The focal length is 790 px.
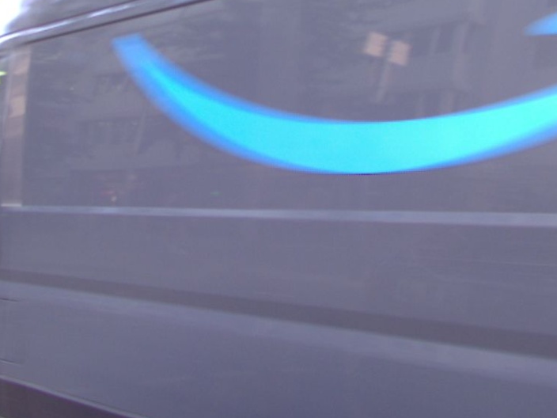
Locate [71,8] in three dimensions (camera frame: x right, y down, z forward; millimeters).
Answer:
(-806, -757, 2984)

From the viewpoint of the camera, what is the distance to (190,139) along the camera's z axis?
8.43ft

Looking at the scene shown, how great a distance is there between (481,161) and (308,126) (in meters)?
0.53

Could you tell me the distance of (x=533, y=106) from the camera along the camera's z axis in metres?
1.77

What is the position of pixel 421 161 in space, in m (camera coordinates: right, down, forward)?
(0.35, -0.12, 1.99)

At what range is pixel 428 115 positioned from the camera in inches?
77.5

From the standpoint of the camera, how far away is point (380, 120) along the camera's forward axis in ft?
6.77

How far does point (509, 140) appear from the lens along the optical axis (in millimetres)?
1801

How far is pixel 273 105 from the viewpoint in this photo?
89.6 inches

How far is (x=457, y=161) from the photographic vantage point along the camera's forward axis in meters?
1.92

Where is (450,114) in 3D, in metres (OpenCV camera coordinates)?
(0.41, -0.22, 1.92)

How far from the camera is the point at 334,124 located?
2148mm

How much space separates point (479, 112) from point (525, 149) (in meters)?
0.15

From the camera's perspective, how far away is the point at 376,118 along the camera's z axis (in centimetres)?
207

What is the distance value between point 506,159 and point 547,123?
0.39 ft
